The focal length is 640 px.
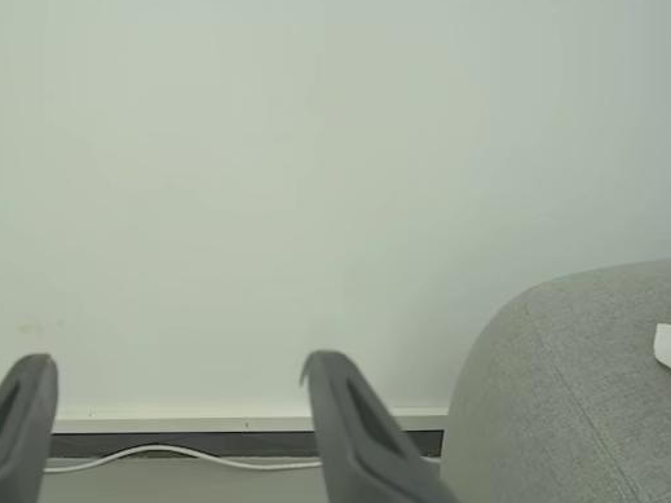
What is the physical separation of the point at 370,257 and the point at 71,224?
297 mm

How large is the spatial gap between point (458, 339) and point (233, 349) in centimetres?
22.9

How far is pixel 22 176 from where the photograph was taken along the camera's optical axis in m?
0.583

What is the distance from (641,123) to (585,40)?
88 mm

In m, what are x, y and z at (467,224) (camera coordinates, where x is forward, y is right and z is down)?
(0.646, 0.116, -0.023)

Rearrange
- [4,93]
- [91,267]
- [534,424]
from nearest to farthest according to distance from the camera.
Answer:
[534,424] < [4,93] < [91,267]

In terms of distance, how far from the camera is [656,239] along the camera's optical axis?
66.1cm

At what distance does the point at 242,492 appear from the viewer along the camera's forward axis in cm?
68.6

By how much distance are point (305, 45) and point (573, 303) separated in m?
0.288

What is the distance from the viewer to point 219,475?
706mm

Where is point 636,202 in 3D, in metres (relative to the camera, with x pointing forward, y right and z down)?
(0.645, 0.253, -0.039)

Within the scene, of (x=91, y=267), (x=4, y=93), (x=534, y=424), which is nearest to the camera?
(x=534, y=424)

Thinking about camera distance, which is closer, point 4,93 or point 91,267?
point 4,93

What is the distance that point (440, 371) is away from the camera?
0.716 meters

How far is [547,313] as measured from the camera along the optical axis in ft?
1.523

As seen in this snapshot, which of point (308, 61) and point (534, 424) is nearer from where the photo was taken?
point (534, 424)

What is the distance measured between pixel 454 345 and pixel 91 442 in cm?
42.6

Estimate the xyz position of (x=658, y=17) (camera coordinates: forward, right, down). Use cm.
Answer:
(57.7, 23.7, -17.5)

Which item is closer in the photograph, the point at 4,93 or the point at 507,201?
the point at 4,93

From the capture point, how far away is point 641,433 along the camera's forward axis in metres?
0.349

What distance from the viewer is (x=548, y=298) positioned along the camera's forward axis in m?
0.481

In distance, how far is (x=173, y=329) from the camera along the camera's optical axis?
670mm

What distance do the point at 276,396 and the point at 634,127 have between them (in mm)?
411
